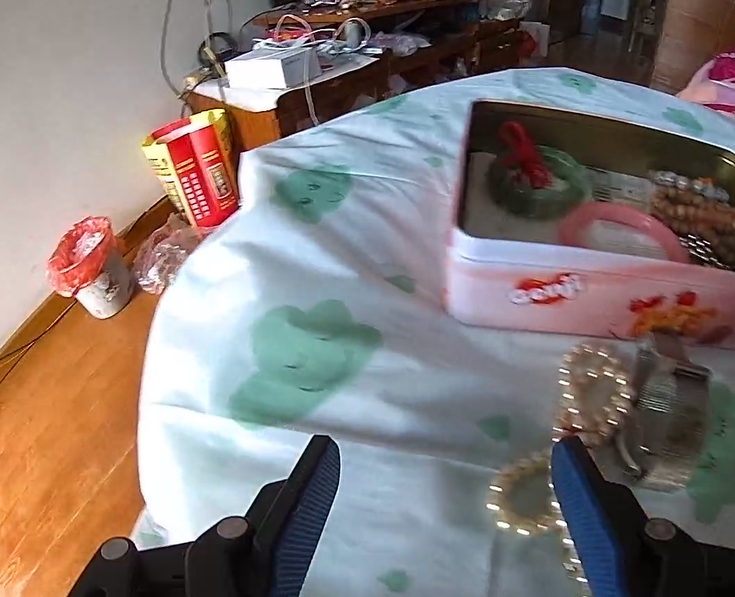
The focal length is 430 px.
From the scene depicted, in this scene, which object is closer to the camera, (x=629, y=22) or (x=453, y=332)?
(x=453, y=332)

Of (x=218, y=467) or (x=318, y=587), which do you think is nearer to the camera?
(x=318, y=587)

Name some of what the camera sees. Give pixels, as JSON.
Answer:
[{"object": "pearl bracelets", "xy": [592, 393]}]

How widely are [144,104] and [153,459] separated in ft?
4.343

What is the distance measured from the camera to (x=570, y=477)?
0.289ft

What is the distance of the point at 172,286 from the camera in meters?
0.236

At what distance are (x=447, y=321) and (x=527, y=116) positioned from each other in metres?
0.160

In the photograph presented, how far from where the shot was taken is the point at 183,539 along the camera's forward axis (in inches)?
5.00

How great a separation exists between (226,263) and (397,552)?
156 mm

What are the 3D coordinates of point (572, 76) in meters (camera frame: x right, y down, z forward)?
(0.211, -0.251, 0.384)

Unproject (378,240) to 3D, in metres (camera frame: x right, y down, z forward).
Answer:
(0.005, -0.030, 0.218)

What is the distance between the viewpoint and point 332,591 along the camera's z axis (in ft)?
0.348

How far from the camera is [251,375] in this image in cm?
16.2

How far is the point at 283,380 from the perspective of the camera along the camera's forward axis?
0.522 ft

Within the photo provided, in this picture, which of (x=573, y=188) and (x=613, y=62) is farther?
(x=613, y=62)

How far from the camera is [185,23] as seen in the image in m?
1.044

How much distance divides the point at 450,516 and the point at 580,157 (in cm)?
25.1

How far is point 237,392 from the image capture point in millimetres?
159
